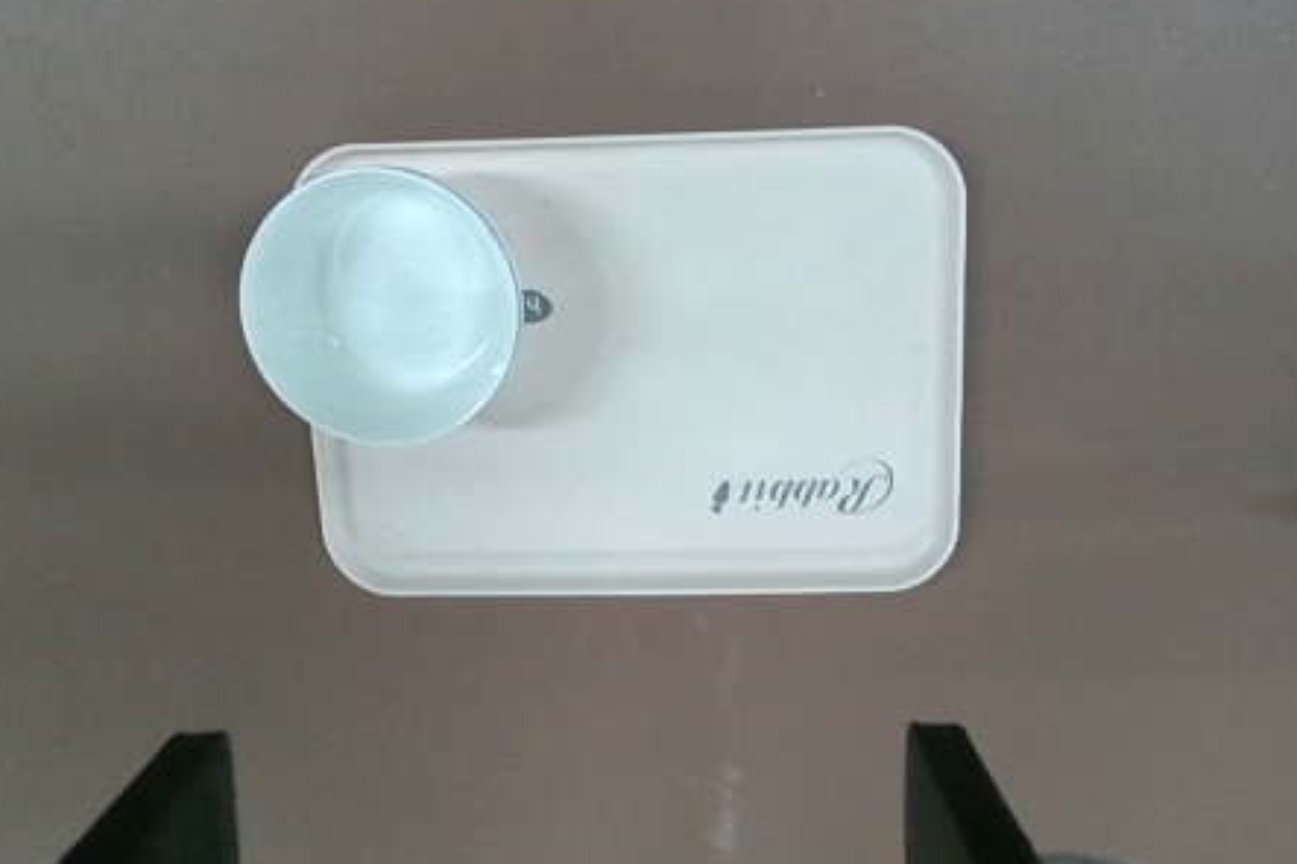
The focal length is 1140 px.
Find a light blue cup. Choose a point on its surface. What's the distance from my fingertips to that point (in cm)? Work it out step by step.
Where the fingertips would meet: pixel (576, 749), depth ~ 16.4 cm
Light blue cup: pixel (382, 285), depth ~ 52.1 cm
Ahead = object depth - fingertip depth = 52.1 - 16.4 = 35.7 cm
Right of the fingertips ~ -11.1 cm
Down from the fingertips ~ -7.8 cm
Straight-line distance = sqrt(ahead**2 + right**2 + down**2) = sqrt(35.7**2 + (-11.1)**2 + (-7.8)**2) = 38.2 cm
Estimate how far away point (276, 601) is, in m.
0.578
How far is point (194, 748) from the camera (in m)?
0.143
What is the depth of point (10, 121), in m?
0.531
